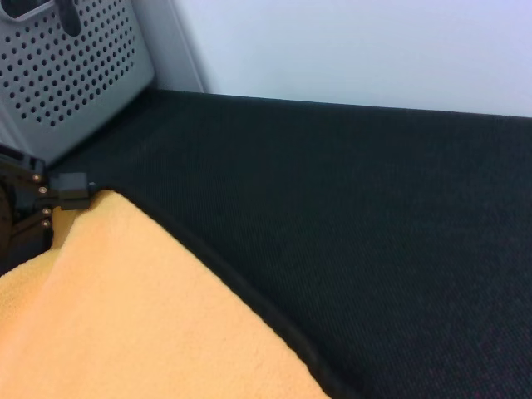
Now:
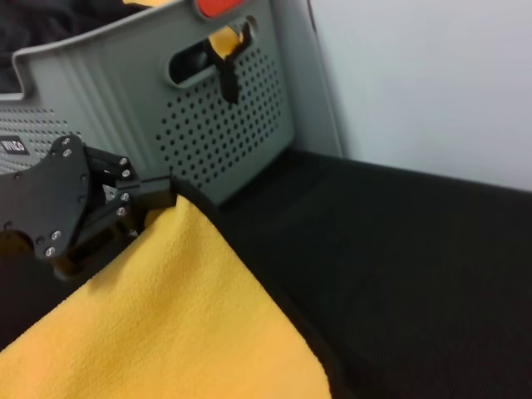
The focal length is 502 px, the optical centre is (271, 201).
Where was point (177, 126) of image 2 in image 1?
[19, 62]
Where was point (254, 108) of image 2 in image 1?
[104, 44]
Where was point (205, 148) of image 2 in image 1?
[54, 85]
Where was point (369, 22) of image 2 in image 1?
out of view
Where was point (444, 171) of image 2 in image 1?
[290, 96]
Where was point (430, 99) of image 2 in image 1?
[267, 27]
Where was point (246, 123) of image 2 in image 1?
[96, 59]
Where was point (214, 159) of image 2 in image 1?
[65, 96]
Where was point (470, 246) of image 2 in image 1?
[299, 150]
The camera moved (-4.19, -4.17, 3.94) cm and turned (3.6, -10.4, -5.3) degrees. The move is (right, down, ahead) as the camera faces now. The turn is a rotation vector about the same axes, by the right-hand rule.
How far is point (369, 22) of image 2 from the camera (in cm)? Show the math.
Same point in image 1: out of view, so can't triangulate
Depth by eye ≈ 45.2 cm
